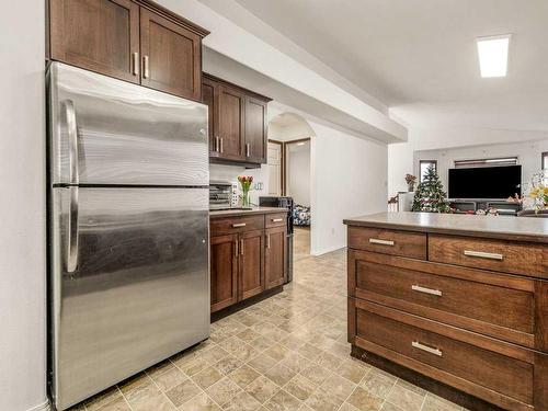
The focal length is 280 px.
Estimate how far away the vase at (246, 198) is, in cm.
328.4
